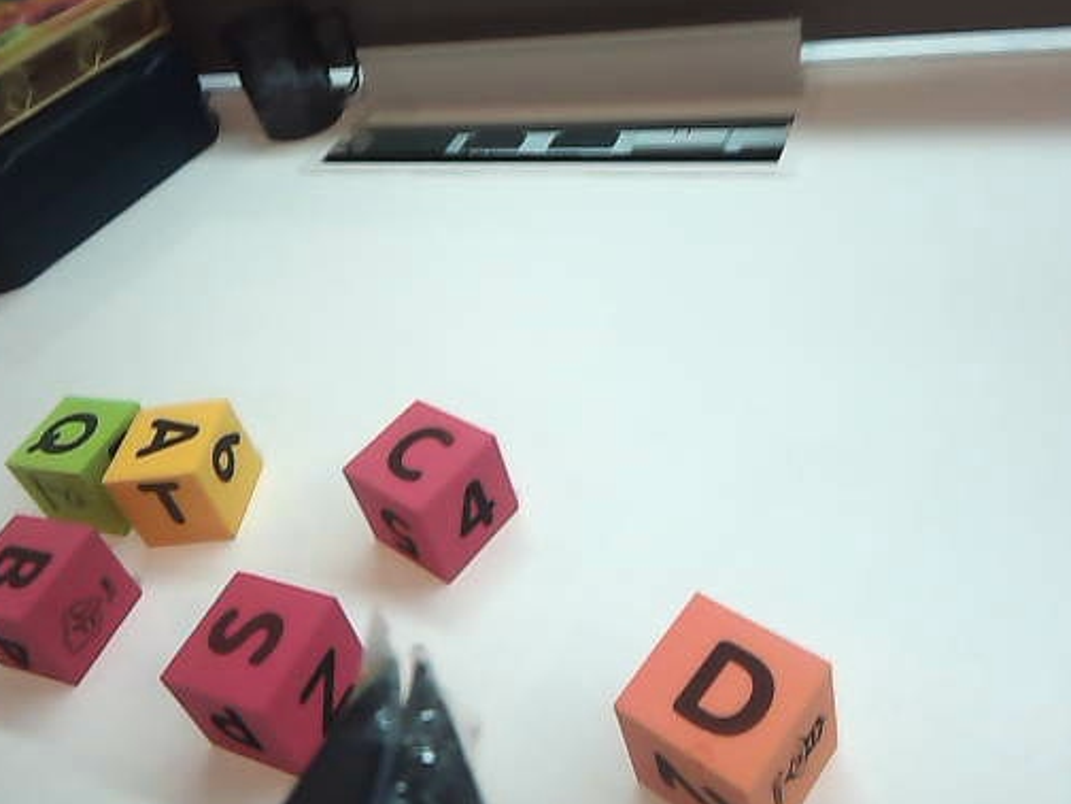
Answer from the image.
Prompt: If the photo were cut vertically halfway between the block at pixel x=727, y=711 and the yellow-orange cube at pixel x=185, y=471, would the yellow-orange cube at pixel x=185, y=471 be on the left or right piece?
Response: left

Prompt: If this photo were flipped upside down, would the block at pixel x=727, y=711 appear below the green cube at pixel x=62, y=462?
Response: no

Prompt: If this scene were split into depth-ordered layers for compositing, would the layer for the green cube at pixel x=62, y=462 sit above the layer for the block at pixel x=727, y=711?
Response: no

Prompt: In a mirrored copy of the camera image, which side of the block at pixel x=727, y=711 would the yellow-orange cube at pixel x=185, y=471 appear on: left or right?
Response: right

